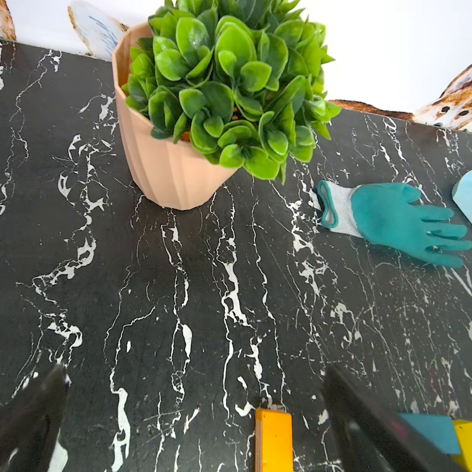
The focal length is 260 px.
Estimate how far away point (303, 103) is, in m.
0.18
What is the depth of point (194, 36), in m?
0.16
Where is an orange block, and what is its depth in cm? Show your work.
Pixel: (273, 436)
Endpoints: (255, 440), (292, 440)
Apparent size = 292 - 255 = 37 px
True size ≈ 3.2 cm
Distance = focal length × true size / apparent size = 260 × 3.2 / 37 = 22.5 cm
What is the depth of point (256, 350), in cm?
26.1
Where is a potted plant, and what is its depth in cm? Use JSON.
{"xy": [218, 74], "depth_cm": 15.5}
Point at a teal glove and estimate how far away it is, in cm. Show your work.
Pixel: (370, 212)
Endpoints: (317, 190), (461, 237)
Apparent size = √((461 - 317)² + (237 - 190)²) = 151 px
True size ≈ 21.3 cm
Distance = focal length × true size / apparent size = 260 × 21.3 / 151 = 36.7 cm
